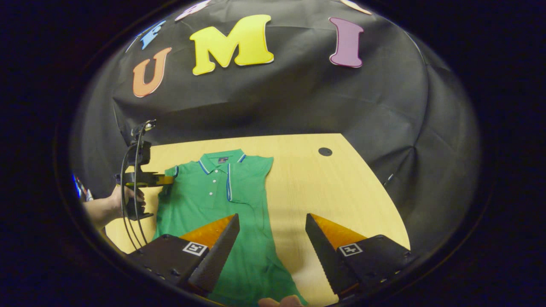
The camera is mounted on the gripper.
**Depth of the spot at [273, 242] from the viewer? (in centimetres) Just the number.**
22.7

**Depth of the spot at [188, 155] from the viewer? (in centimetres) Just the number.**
48.4

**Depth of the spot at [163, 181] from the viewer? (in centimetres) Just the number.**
27.7

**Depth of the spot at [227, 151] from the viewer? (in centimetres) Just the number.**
49.6

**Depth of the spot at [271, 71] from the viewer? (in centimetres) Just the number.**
41.3

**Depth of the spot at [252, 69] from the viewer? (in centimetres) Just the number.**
40.7

